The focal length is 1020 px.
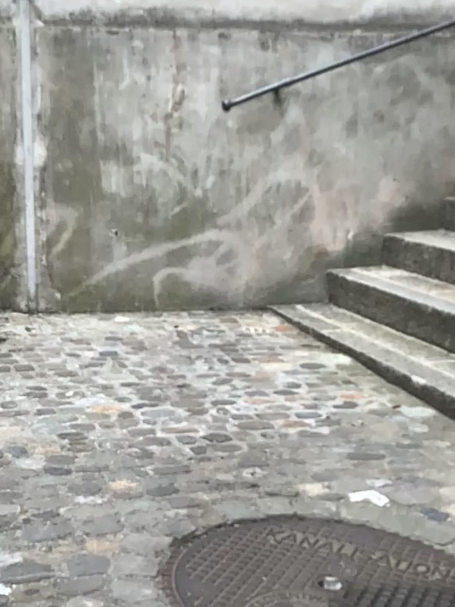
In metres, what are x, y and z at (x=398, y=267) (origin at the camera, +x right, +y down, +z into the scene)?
(0.79, -0.17, 4.85)

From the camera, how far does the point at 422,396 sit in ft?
11.5

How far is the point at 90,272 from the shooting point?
472 cm

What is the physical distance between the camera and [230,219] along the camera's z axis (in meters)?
4.89

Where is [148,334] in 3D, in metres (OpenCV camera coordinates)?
(-0.33, 0.13, 4.30)

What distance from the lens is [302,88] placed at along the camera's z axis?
493 centimetres

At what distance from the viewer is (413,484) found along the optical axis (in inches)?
111

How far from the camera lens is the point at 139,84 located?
4.72 meters

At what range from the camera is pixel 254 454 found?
9.76ft

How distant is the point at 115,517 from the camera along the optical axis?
2.50 metres

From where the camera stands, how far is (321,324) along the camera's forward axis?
14.5 feet

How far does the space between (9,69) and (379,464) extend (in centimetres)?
261

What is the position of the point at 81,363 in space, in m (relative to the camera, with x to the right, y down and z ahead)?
(-0.55, 0.23, 3.81)
